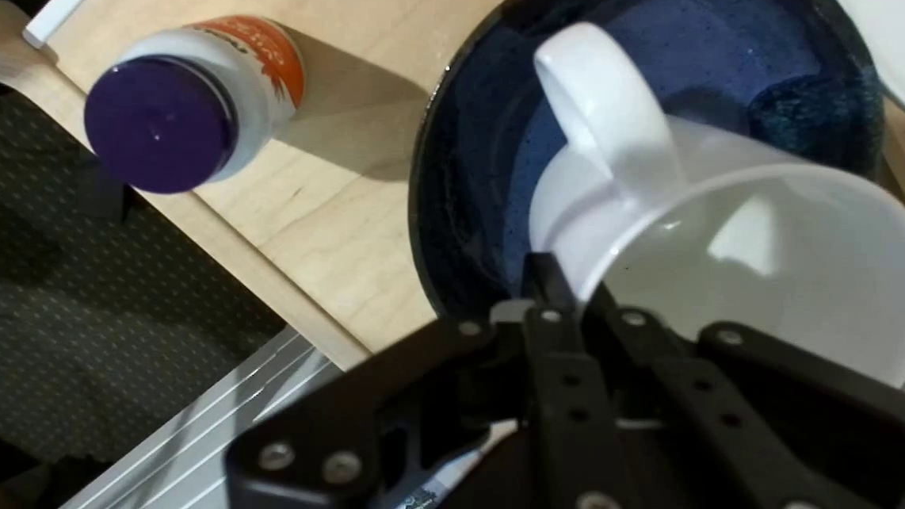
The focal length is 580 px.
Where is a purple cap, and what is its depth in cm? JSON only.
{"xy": [160, 123], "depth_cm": 16.6}
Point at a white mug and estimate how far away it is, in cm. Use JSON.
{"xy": [727, 232], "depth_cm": 21.1}
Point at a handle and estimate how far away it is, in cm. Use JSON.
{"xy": [600, 97], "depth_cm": 14.7}
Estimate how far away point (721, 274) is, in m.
0.214
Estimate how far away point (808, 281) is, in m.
0.191
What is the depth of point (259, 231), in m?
0.298
